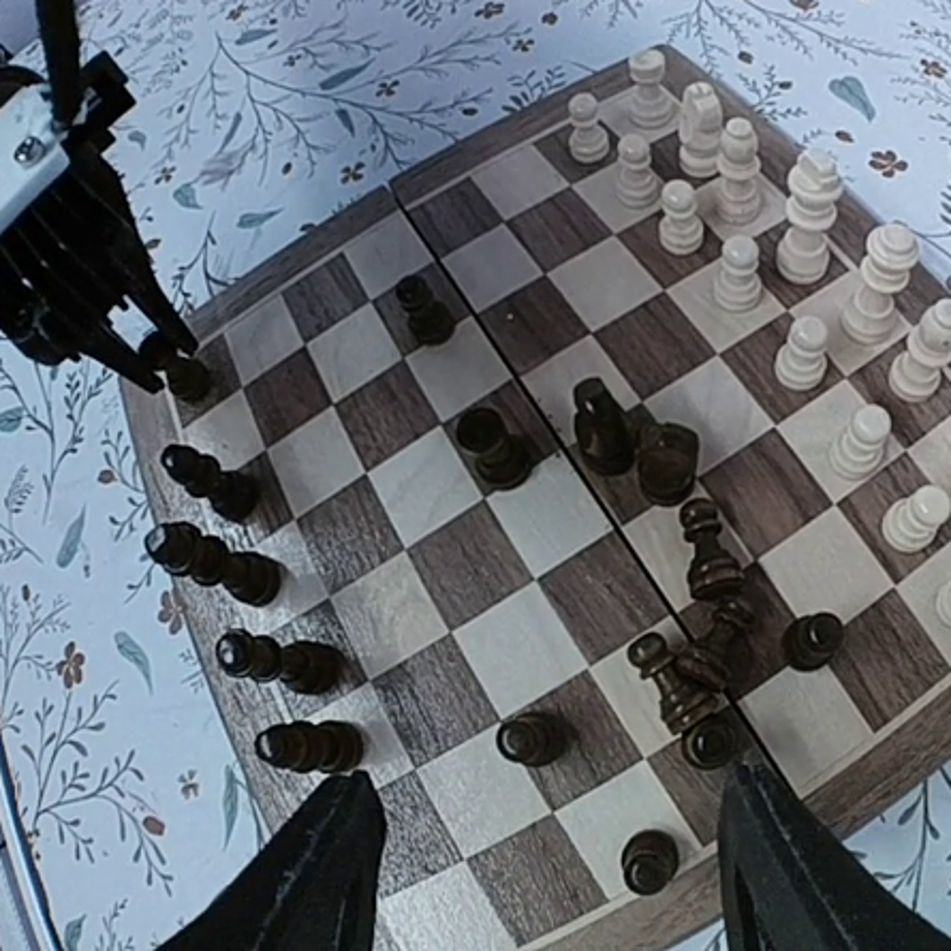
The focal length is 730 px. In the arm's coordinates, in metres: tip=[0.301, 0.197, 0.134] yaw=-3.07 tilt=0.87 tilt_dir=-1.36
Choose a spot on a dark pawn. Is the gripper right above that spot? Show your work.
Dark pawn: pixel (605, 443)
Where the gripper would land: (608, 771)
Gap right in the image ≈ 0.006 m
Gap up in the image ≈ 0.088 m
Image right, in the arm's axes = (cos(yaw), sin(yaw)) = (cos(-3.07), sin(-3.07)) = (-0.997, -0.072)
Image up, in the arm's axes = (-sin(yaw), cos(yaw)) = (0.072, -0.997)
Move = gap right * image right + gap up * image up = 0.006 * (-0.997, -0.072) + 0.088 * (0.072, -0.997) = (0.000, -0.088) m
Target = tip + move = (0.301, 0.197) + (0.000, -0.088) = (0.301, 0.109) m
Length of the move = sqrt(0.000^2 + (-0.088)^2) = 0.088 m
Lined up (within 0.02 m)? 0.088 >= 0.02, so no
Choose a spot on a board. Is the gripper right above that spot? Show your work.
Board: pixel (473, 603)
Where the gripper would land: (608, 771)
Gap right in the image ≈ -0.037 m
Gap up in the image ≈ 0.051 m
Image right, in the arm's axes = (cos(yaw), sin(yaw)) = (cos(-3.07), sin(-3.07)) = (-0.997, -0.072)
Image up, in the arm's axes = (-sin(yaw), cos(yaw)) = (0.072, -0.997)
Move = gap right * image right + gap up * image up = -0.037 * (-0.997, -0.072) + 0.051 * (0.072, -0.997) = (0.041, -0.048) m
Target = tip + move = (0.301, 0.197) + (0.041, -0.048) = (0.342, 0.149) m
Length of the move = sqrt(0.041^2 + (-0.048)^2) = 0.063 m
Lined up (within 0.02 m)? 0.063 >= 0.02, so no
